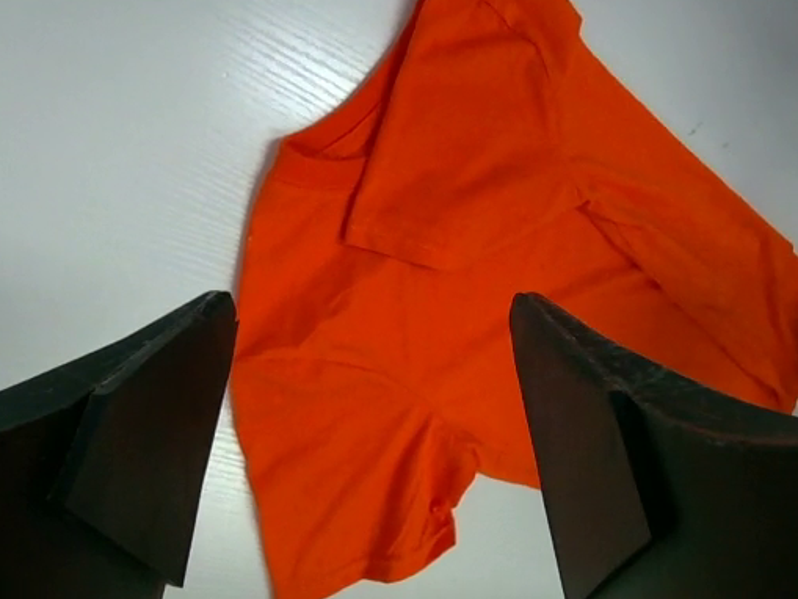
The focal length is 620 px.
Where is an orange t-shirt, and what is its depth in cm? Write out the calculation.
Pixel: (493, 168)
Edge pixels: (247, 454), (657, 122)
Size in the image = sqrt((657 - 247)^2 + (454 - 122)^2) = 528 px
Physical size ≈ 39.3 cm
Depth = focal length * physical size / size in the image = 620 * 39.3 / 528 = 46.1 cm
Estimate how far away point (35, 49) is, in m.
0.303
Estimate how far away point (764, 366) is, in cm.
59.7
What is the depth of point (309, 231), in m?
0.374
